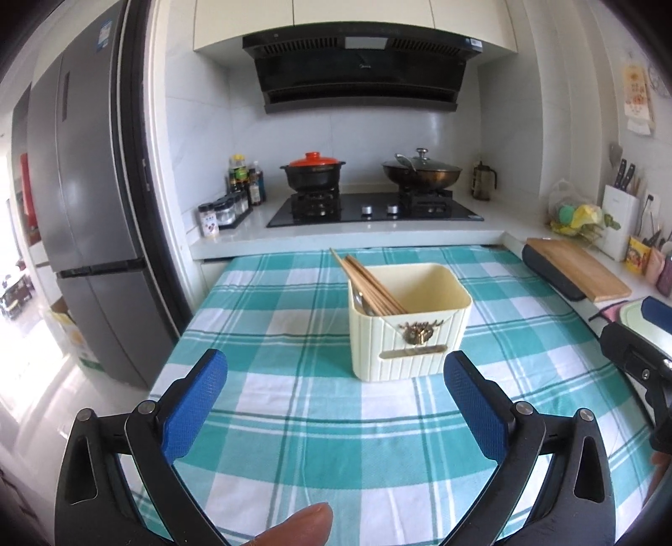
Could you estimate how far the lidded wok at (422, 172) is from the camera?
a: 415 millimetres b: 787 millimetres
b
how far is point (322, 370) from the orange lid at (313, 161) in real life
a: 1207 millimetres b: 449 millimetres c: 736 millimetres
c
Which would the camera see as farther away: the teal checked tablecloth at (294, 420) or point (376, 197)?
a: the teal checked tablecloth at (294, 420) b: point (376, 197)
b
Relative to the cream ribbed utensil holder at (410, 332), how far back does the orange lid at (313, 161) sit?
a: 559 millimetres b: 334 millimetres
a
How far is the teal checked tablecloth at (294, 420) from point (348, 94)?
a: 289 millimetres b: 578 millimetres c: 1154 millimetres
c
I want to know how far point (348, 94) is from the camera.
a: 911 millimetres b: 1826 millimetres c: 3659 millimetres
a
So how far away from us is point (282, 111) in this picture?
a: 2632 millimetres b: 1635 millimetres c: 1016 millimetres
c
